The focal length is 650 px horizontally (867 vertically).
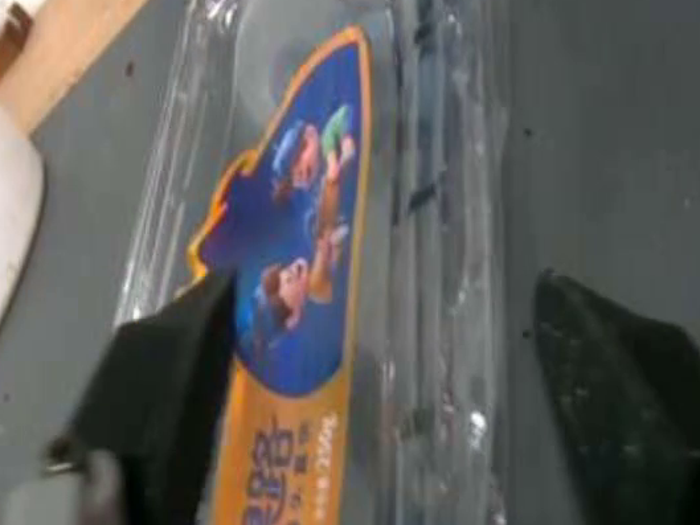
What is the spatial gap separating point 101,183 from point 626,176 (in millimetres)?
265

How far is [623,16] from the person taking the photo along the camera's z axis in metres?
0.152

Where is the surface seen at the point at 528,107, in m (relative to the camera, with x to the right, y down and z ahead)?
(0.043, -0.028, 0.158)

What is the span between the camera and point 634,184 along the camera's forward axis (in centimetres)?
13.2

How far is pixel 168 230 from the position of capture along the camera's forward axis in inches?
9.47

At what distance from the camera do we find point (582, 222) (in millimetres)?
135

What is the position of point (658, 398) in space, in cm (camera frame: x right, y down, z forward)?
(4.2, 1.4, 8.7)

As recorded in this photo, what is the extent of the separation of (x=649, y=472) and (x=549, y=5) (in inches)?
4.28

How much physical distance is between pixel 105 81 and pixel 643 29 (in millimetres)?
326

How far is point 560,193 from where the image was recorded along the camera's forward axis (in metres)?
0.142

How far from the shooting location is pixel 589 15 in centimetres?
15.9

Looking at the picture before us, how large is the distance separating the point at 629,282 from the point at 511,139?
0.145 ft

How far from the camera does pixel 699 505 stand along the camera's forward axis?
0.268 ft

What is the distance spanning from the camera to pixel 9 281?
1.087 feet

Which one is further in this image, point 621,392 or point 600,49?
point 600,49

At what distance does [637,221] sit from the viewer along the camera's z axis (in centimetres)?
12.8

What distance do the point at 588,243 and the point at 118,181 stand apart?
240mm

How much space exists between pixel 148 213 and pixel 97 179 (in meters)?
0.083

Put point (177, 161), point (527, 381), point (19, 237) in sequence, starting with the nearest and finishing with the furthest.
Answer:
point (527, 381), point (177, 161), point (19, 237)

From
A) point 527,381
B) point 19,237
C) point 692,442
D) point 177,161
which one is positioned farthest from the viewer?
point 19,237

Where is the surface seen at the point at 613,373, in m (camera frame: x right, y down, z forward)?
(0.039, 0.013, 0.095)

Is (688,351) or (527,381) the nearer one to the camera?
(688,351)
